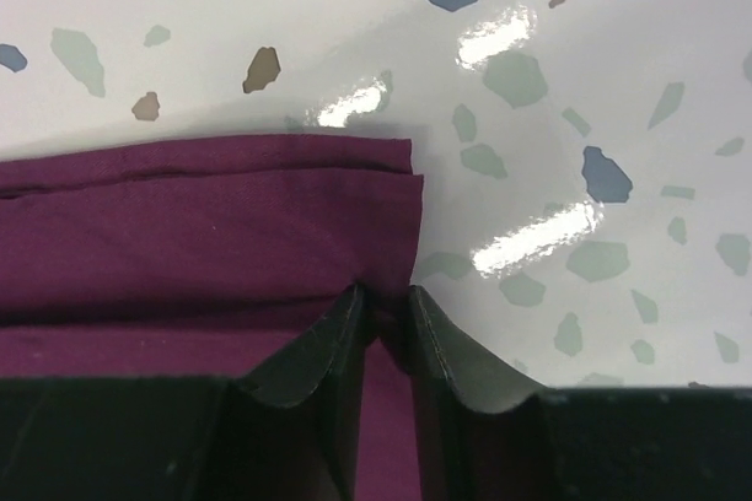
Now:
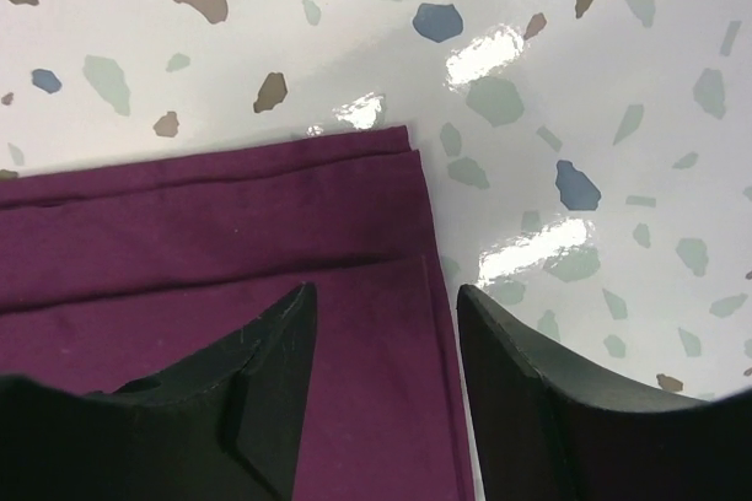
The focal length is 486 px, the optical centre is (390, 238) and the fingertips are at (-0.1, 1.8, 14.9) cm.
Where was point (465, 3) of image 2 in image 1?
out of view
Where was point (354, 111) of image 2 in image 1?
[356, 91]
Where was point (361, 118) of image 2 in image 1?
[364, 99]
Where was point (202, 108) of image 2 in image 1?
[185, 88]
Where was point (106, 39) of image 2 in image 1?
[75, 9]
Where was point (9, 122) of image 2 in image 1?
out of view
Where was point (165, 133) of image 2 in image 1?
[145, 116]
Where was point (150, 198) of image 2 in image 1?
[116, 191]
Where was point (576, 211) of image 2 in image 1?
[604, 203]
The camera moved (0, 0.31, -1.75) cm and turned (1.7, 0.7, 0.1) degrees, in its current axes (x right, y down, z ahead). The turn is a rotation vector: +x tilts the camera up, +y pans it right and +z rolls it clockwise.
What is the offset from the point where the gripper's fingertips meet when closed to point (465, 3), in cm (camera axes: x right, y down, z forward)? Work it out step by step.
Match in image 1: out of view, so can't triangulate
Depth by eye ≈ 15.3 cm
Right of the camera = (x − centre x) × depth ÷ focal length = (465 − 390) × 15.3 ÷ 486 = 2.4 cm
Down from the camera = (y − centre y) × depth ÷ focal length = (3 − 238) × 15.3 ÷ 486 = -7.4 cm
Offset = (right, down, depth) − fingertips = (2.4, -7.4, 15.3) − (-0.1, 1.8, 14.9) = (2.5, -9.2, 0.4) cm
Between the fingers? no
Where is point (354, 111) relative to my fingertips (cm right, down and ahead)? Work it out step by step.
Match in image 1: (356, 91)
Lens distortion: small
With the camera's turn undone = (356, 91) rotated by (-1.7, -0.7, -0.1) degrees = (350, 107)
Parallax in x = 350 − 354 = -4 px, too small to triangulate
Depth by eye ≈ 16.3 cm
Right of the camera = (x − centre x) × depth ÷ focal length = (354 − 390) × 16.3 ÷ 486 = -1.2 cm
Down from the camera = (y − centre y) × depth ÷ focal length = (111 − 238) × 16.3 ÷ 486 = -4.3 cm
Offset = (right, down, depth) − fingertips = (-1.2, -4.3, 16.3) − (-0.1, 1.8, 14.9) = (-1.1, -6.1, 1.4) cm
Between the fingers? no
